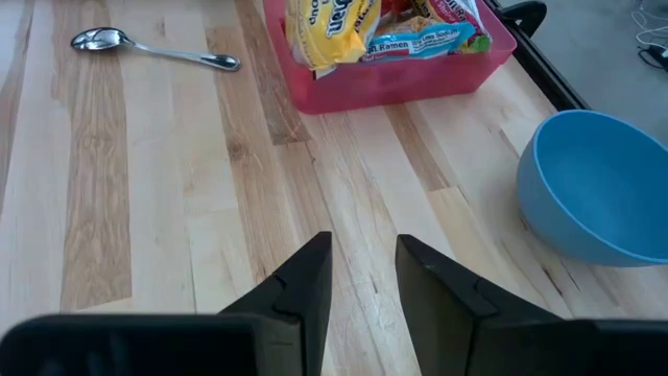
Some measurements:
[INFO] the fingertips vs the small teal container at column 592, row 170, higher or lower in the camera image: Lower.
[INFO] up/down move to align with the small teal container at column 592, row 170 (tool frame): Down: 5 cm.
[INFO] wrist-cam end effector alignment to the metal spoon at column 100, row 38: Left: 26 cm; up: 8 cm.
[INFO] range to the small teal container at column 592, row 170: 34 cm.
